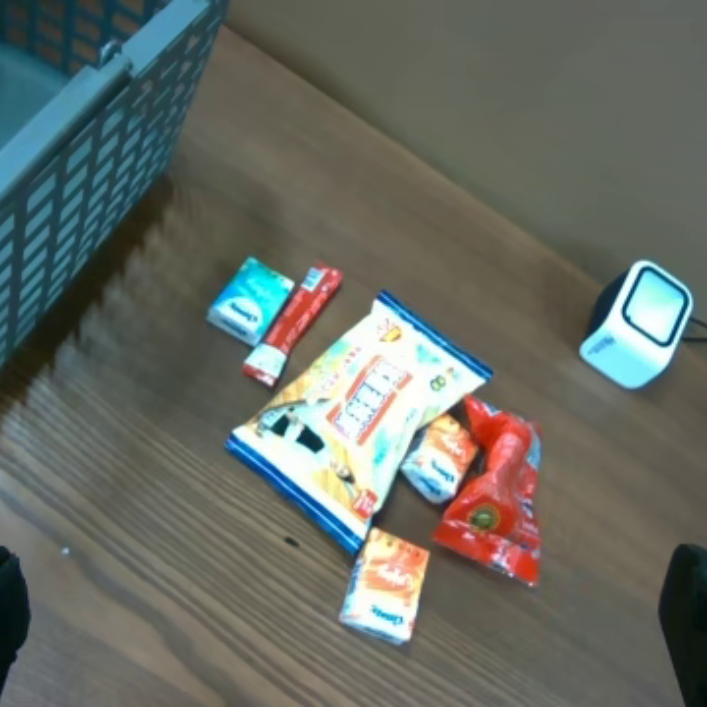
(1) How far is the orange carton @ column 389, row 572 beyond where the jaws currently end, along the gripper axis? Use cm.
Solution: 30.4 cm.
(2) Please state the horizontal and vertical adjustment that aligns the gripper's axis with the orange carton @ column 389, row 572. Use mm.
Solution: Right: 36 mm, down: 302 mm.
